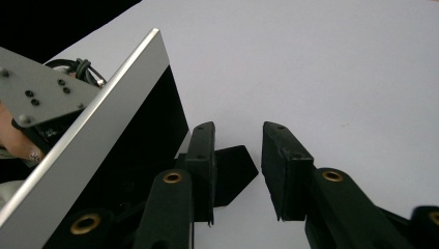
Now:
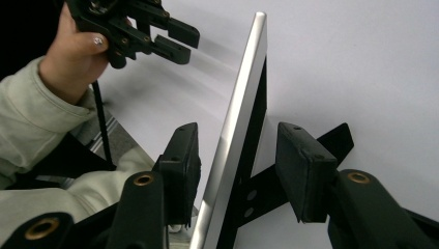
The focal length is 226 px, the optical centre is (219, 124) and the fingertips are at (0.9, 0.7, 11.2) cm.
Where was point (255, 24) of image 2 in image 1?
[149, 35]
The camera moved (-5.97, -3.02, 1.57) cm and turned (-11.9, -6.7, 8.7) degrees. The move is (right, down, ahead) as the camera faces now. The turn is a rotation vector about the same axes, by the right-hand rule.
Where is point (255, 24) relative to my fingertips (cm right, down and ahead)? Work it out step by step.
Same point in image 1: (149, 35)
Lens distortion: small
With the camera's turn undone = (149, 35) rotated by (11.9, 6.7, -8.7) degrees = (154, -9)
Disparity in x = 154 - 255 = -101 px
Pixels from centre = 154 - 219 = -65 px
Depth = (focal length * move right - pixels from centre * move ahead) / disparity = (226 * (-5.97) - (-65) * 1.57) / (-101) = (-1349.22 - (-102.05)) / (-101) = -1247.17 / (-101) = 12.3 cm
Right of the camera = (x - centre x) * depth / focal length = (255 - 219) * 12.3 / 226 = 2.0 cm
Down from the camera = (y - centre y) * depth / focal length = (24 - 124) * 12.3 / 226 = -5.4 cm
Offset = (right, down, depth) - fingertips = (2.0, -5.4, 12.3) - (0.9, 0.7, 11.2) = (1.1, -6.1, 1.1) cm
Is that point where the fingertips would close? no
